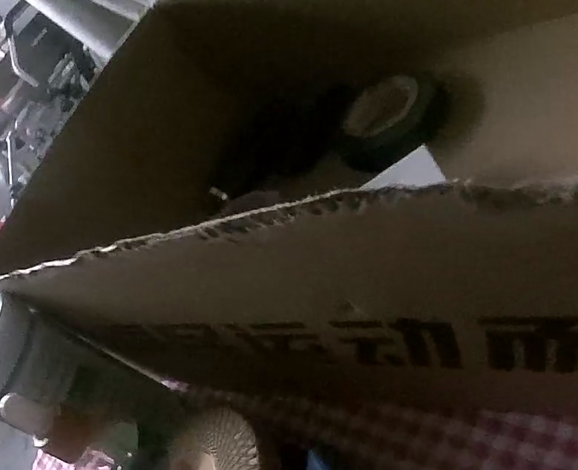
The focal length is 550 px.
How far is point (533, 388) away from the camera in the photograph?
135 millimetres

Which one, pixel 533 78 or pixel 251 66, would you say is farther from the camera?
pixel 251 66

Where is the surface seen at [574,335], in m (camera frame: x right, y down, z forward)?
(0.060, 0.019, 0.104)

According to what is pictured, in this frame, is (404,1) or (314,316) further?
(404,1)

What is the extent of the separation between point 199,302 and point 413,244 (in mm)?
78

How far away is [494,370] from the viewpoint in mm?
133

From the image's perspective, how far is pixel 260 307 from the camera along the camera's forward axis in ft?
0.479

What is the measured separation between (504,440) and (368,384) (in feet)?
0.160

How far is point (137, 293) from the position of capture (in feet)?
0.546

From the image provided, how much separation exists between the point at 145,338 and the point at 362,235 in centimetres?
13.5

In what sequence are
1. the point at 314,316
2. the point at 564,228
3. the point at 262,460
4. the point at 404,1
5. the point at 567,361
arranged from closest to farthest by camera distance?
1. the point at 564,228
2. the point at 567,361
3. the point at 314,316
4. the point at 262,460
5. the point at 404,1

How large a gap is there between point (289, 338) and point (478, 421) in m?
0.068

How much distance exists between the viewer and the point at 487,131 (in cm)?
23.9

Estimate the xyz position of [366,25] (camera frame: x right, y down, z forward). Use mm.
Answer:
(45, -120, 298)

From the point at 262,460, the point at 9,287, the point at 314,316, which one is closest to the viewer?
the point at 314,316

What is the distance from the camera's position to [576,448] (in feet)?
0.454

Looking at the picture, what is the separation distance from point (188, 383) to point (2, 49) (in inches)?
69.68

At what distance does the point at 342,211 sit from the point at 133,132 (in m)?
0.240

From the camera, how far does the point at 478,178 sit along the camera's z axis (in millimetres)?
225

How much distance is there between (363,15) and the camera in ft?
0.964

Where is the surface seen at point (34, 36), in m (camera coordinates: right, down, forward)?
(-0.716, -0.607, 1.423)

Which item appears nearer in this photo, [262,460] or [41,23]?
[262,460]

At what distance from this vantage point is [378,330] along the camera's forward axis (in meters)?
0.134
